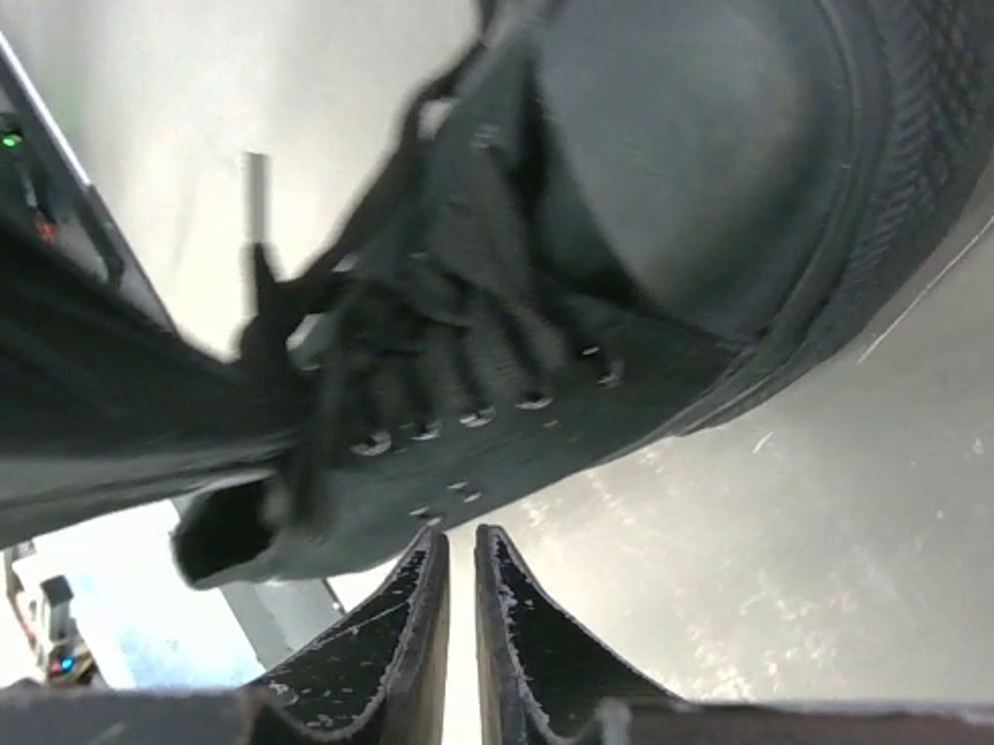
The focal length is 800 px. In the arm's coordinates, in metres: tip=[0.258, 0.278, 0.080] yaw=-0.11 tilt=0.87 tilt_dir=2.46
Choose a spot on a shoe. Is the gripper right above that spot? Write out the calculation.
Shoe: at (717, 144)
Spot straight below the gripper: (573, 483)
Gap right in the picture ≈ 0.031 m
Gap up in the picture ≈ 0.072 m
Picture right, in the arm's axes = (cos(yaw), sin(yaw)) = (cos(-0.11), sin(-0.11)) = (0.994, -0.110)
Picture up, in the arm's axes = (-sin(yaw), cos(yaw)) = (0.110, 0.994)
Move = gap right × picture right + gap up × picture up = 0.031 × (0.994, -0.110) + 0.072 × (0.110, 0.994) = (0.039, 0.068) m
Goal = tip + move = (0.258, 0.278) + (0.039, 0.068) = (0.297, 0.346) m
Length of the move = √(0.039² + 0.068²) = 0.078 m
Lined up (within 0.02 m)? 0.078 ≥ 0.02, so no
